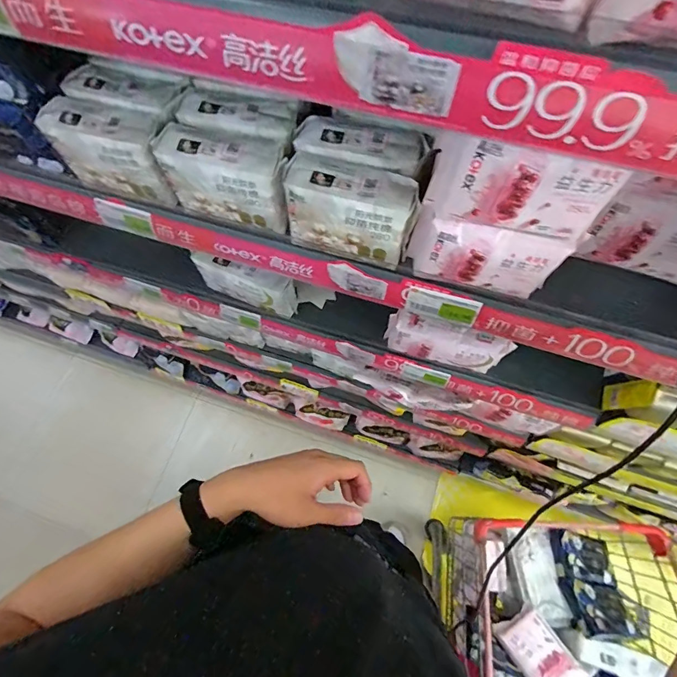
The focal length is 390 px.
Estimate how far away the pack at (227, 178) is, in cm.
42.8
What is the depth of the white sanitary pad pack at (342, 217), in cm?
41.2
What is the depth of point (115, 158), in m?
0.42
